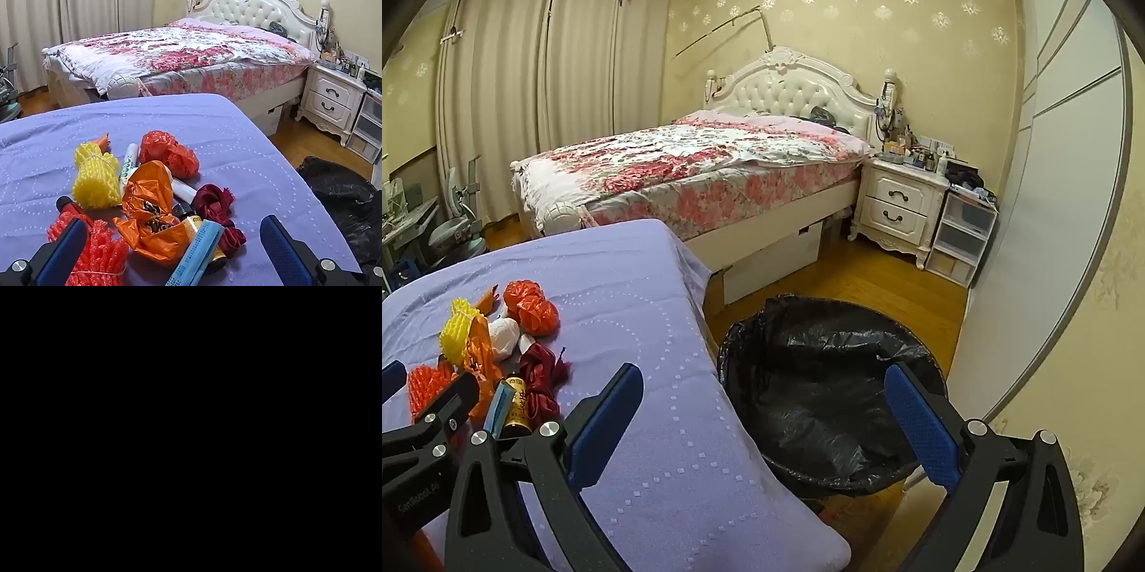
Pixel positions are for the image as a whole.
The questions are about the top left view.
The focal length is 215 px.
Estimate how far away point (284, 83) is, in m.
1.25
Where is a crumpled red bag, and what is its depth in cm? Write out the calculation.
Location: (168, 153)
Endpoints: (141, 142), (199, 166)
Size in the image = sqrt((199 - 141)**2 + (166 - 142)**2) = 63 px
True size ~ 7.2 cm
Depth = focal length * true size / size in the image = 215 * 7.2 / 63 = 24.6 cm
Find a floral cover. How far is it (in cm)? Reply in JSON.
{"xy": [176, 55], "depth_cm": 78.3}
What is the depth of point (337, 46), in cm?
131.9
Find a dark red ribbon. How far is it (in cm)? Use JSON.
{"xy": [218, 212], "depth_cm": 19.4}
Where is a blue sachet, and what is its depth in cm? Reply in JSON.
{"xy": [191, 269], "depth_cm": 14.5}
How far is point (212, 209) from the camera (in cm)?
19.7
